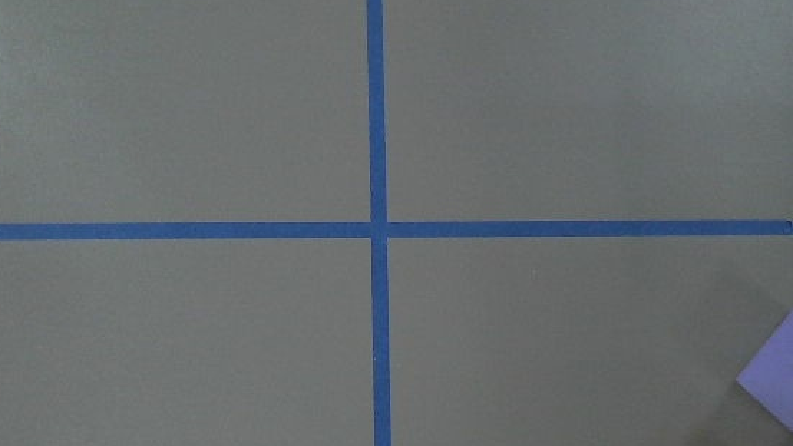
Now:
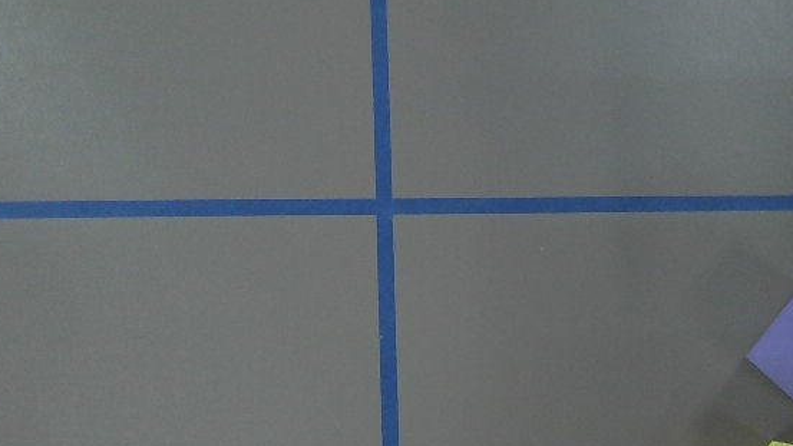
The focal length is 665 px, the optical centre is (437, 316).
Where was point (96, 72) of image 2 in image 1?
[96, 95]
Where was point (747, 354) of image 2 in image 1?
[737, 378]
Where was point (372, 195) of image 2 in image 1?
[367, 219]
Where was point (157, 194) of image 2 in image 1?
[154, 216]
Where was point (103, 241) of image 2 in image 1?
[102, 263]
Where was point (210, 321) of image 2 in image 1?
[206, 343]
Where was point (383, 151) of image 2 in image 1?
[379, 174]
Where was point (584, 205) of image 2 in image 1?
[577, 229]
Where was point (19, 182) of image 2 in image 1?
[19, 204]
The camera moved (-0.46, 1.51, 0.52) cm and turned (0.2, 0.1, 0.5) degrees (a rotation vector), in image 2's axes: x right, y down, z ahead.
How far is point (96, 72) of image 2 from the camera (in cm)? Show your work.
Same point in image 1: (96, 95)
Lens distortion: small
With the camera's turn undone = (96, 95) rotated by (-0.2, -0.1, -0.5) degrees = (93, 100)
Shift in y = 100 − 72 = 28 px
Pixels from centre = 100 − 316 = -216 px
Depth = (focal length × move down − pixels from centre × move ahead) ÷ shift = (665 × 1.51 − (-216) × 0.52) ÷ 28 = (1004.15 − (-112.32)) ÷ 28 = 1116.47 ÷ 28 = 39.9 cm
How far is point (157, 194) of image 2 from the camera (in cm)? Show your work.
Same point in image 1: (154, 216)
Lens distortion: small
With the camera's turn undone = (154, 216) rotated by (-0.2, -0.1, -0.5) degrees = (152, 221)
Shift in y = 221 − 194 = 27 px
Pixels from centre = 221 − 316 = -95 px
Depth = (focal length × move down − pixels from centre × move ahead) ÷ shift = (665 × 1.51 − (-95) × 0.52) ÷ 27 = (1004.15 − (-49.4)) ÷ 27 = 1053.55 ÷ 27 = 39.0 cm
